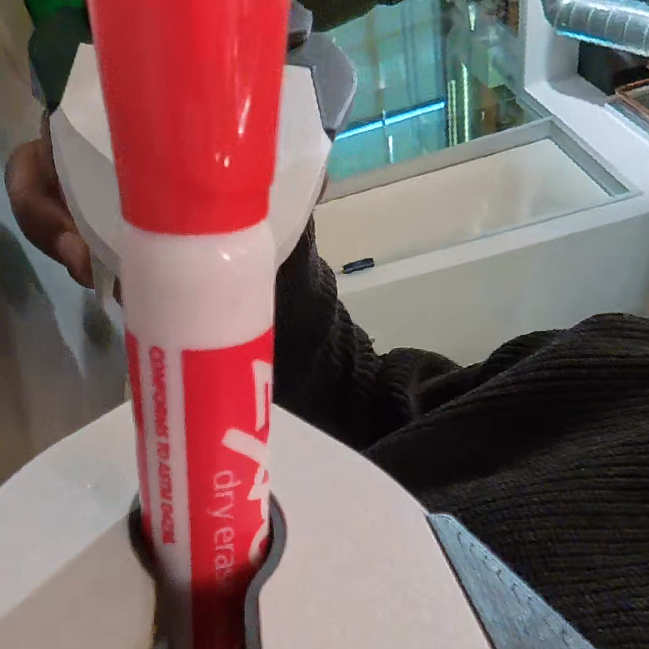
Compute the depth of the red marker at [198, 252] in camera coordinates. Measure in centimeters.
6.3 cm.

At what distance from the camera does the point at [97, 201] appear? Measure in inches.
5.9 in.

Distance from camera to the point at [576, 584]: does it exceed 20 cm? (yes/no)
Yes.

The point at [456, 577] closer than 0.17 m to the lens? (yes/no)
Yes.

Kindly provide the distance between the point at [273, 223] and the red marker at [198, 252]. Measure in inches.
3.8 in.

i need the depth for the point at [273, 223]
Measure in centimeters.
15.8 cm.

